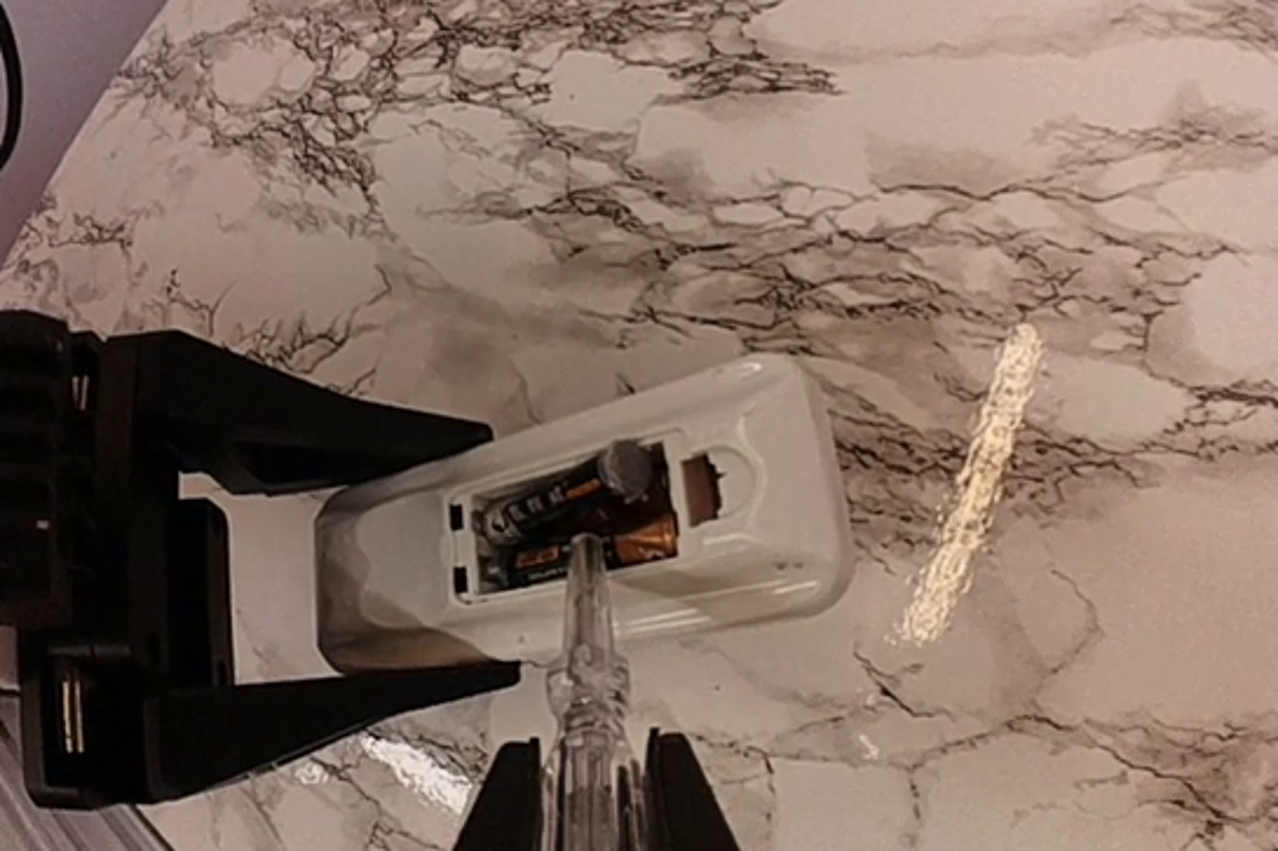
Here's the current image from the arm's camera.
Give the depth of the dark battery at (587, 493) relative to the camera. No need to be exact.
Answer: 0.15 m, roughly.
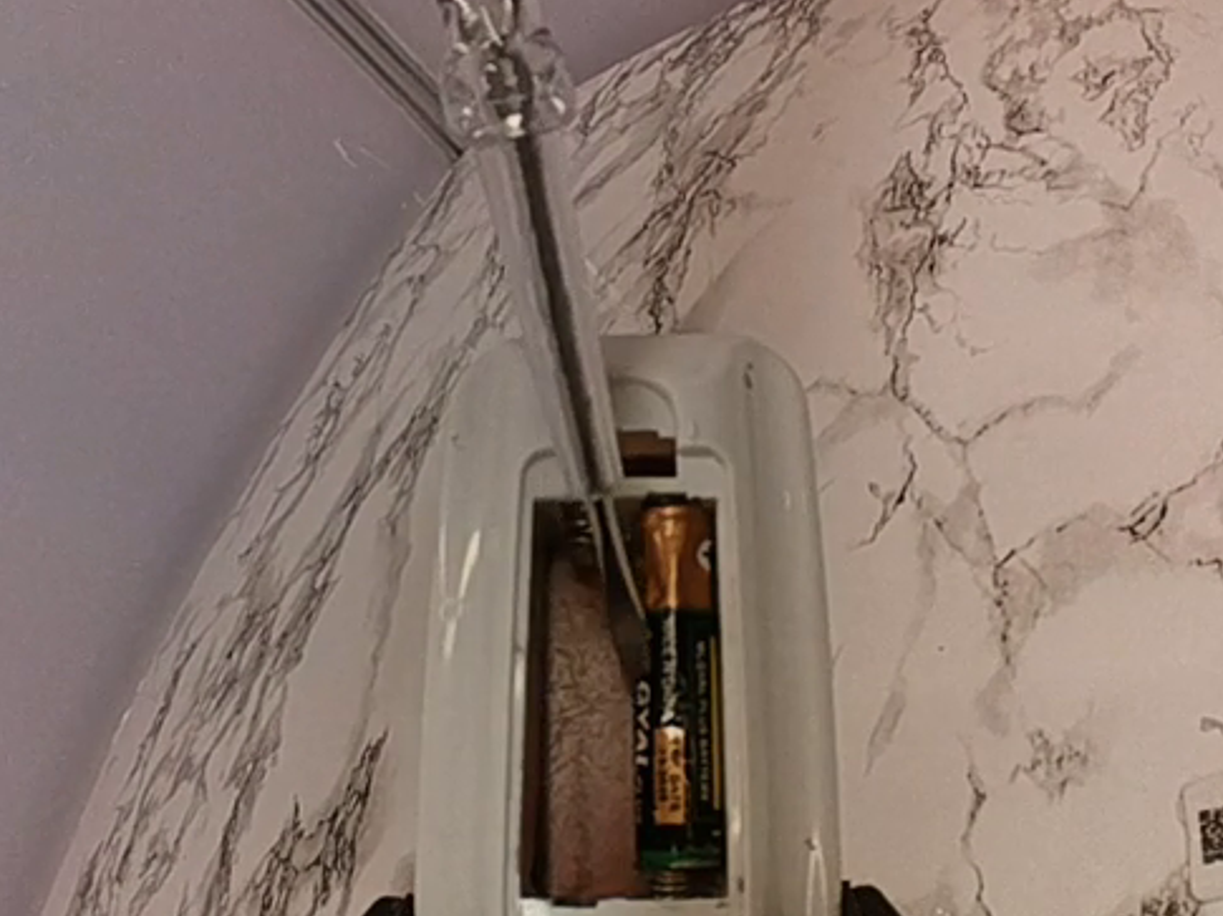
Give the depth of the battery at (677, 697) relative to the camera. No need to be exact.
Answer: 0.09 m, roughly.
